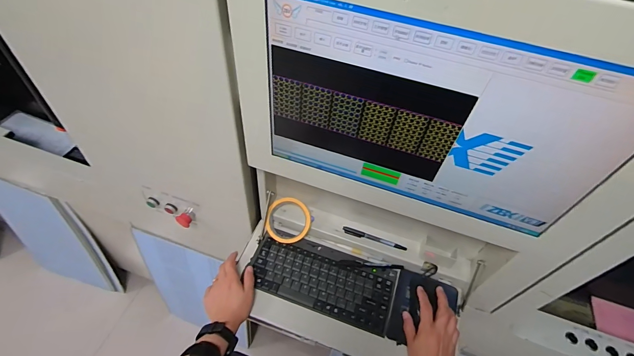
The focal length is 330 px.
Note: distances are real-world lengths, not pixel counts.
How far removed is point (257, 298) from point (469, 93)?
1.652ft

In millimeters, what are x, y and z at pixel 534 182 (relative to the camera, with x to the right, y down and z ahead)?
(271, 5, 409)

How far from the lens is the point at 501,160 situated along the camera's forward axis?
40.0cm

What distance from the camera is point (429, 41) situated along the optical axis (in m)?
0.325

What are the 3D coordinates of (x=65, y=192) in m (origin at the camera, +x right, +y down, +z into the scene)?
(-0.949, 0.053, 1.237)

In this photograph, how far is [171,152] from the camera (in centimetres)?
140.0

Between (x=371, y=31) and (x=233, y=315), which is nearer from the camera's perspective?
(x=371, y=31)

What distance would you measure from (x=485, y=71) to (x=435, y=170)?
0.496 feet

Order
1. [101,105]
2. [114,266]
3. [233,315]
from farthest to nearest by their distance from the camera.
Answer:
[114,266]
[101,105]
[233,315]

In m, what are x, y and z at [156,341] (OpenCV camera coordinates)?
(-0.668, 0.683, 1.372)

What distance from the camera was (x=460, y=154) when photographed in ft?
1.350

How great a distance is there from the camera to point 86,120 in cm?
111.6

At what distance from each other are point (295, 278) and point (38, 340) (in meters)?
1.403

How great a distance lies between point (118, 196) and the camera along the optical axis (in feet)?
4.321

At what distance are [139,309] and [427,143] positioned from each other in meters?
1.486

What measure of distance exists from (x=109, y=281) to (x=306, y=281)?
4.019ft

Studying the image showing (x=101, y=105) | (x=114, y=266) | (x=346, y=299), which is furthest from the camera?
(x=114, y=266)

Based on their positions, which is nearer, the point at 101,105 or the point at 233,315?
the point at 233,315

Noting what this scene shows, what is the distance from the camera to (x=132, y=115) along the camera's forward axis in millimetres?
1214

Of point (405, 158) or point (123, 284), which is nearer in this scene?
point (405, 158)

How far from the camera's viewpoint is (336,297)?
0.648m

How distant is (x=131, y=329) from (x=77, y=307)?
0.272 metres

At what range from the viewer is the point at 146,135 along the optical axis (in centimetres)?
129.4
